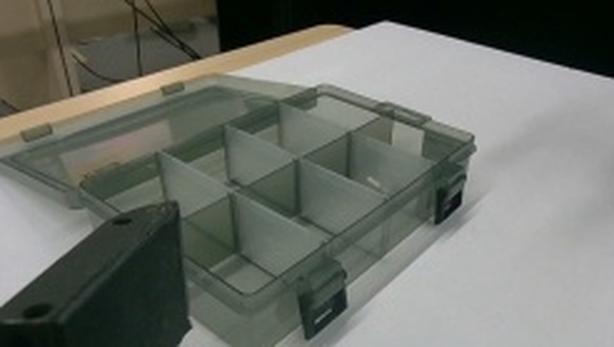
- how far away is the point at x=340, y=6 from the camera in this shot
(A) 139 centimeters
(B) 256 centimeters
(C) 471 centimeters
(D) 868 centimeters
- (A)
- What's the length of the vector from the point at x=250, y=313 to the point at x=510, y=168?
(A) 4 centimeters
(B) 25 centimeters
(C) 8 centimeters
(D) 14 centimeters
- (B)
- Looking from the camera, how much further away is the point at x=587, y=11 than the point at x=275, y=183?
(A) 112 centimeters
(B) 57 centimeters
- (B)
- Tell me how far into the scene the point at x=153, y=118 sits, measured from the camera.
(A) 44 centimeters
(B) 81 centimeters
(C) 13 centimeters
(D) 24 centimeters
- (A)
